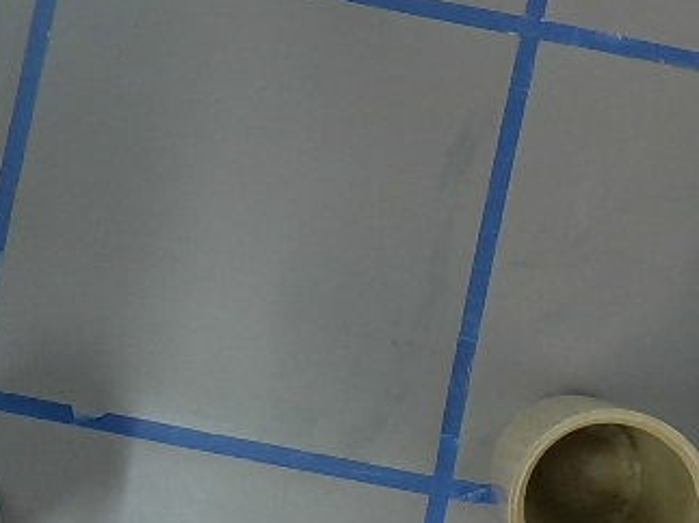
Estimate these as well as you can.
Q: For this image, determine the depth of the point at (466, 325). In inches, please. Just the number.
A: 20.0
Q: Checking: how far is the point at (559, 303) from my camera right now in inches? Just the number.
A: 19.8
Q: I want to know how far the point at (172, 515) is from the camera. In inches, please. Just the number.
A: 20.2
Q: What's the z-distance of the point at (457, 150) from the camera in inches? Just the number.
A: 20.3
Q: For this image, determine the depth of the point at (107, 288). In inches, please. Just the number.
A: 20.7
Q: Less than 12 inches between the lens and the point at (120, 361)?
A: nope
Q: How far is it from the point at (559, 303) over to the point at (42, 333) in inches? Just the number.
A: 10.3
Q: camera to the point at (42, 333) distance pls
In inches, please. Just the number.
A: 20.7
